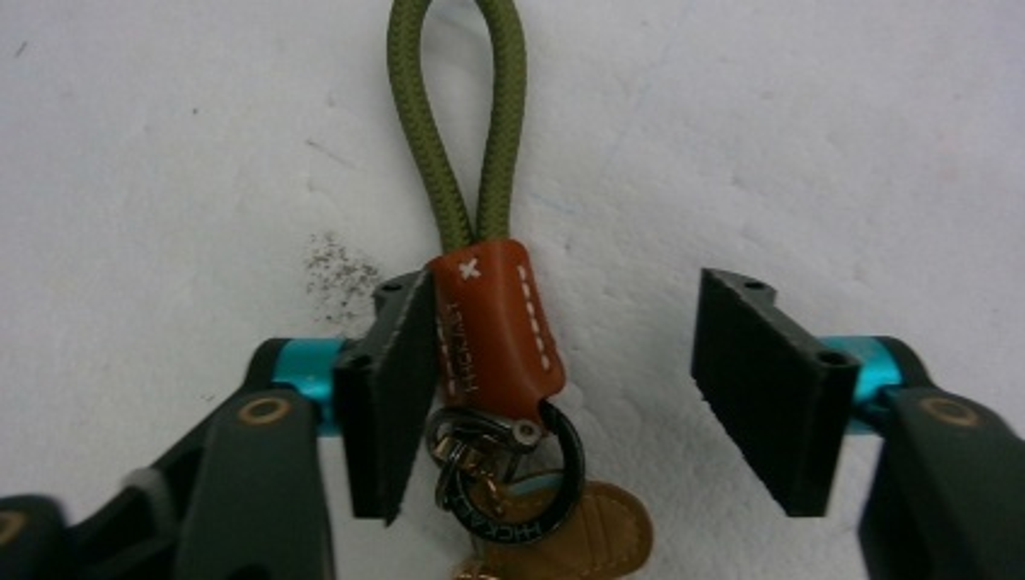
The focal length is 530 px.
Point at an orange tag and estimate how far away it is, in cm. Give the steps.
Position in the image: (504, 373)
Opposite edges: (463, 250), (516, 419)
Size in pixels = √((516 − 463)² + (419 − 250)²) = 177 px
Physical size ≈ 3.5 cm
Depth = focal length × physical size ÷ size in pixels = 530 × 3.5 ÷ 177 = 10.5 cm
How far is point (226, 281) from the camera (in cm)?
12.4
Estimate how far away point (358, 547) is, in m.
0.114
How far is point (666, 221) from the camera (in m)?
0.118
